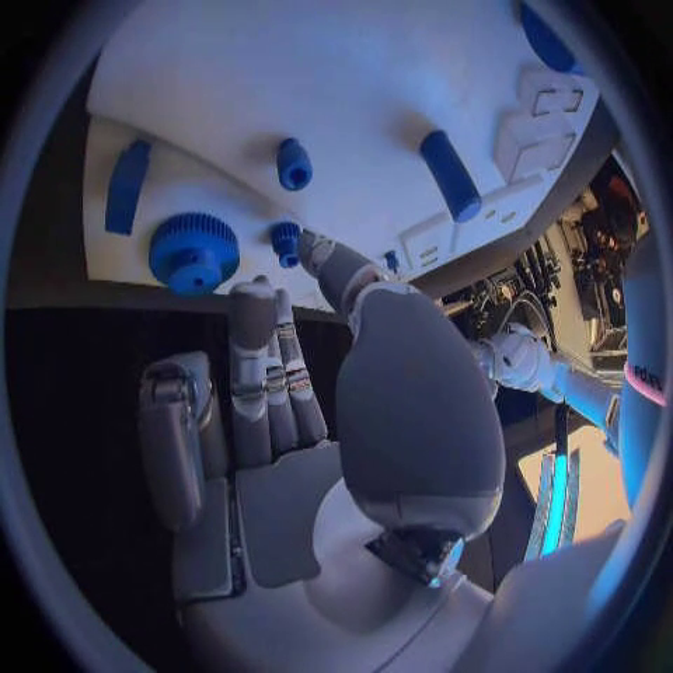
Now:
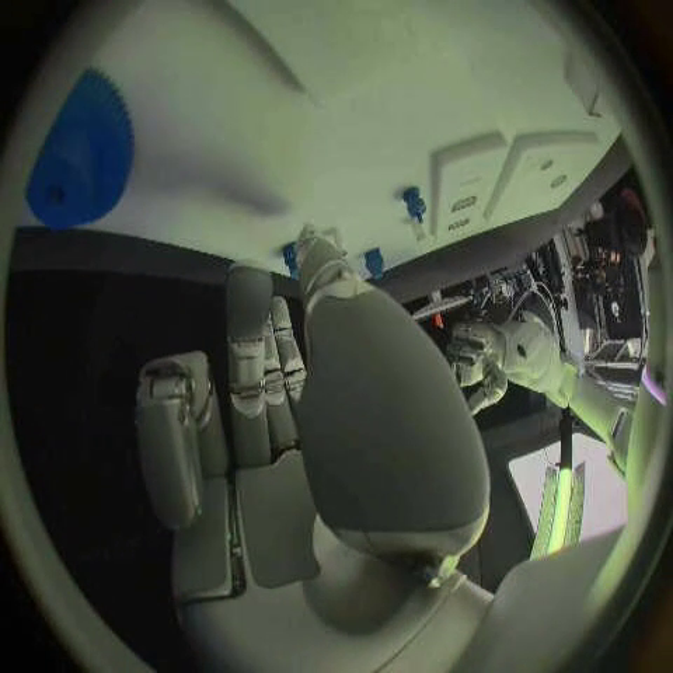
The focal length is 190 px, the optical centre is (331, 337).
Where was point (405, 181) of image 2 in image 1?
[386, 247]
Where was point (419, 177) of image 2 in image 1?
[395, 244]
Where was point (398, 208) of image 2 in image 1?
[382, 263]
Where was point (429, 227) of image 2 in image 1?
[408, 267]
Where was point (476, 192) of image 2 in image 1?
[436, 245]
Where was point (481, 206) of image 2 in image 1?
[444, 249]
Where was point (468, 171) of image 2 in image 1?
[426, 238]
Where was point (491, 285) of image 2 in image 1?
[488, 288]
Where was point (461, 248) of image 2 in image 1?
[442, 272]
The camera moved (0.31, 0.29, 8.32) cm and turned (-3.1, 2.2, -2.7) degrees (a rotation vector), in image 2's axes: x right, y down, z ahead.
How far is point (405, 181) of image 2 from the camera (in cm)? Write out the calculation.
Same point in image 1: (386, 247)
Lens distortion: too large to triangulate
Depth ≈ 11.0 cm
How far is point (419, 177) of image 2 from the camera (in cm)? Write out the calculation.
Same point in image 1: (395, 244)
Lens distortion: too large to triangulate
Depth ≈ 10.6 cm
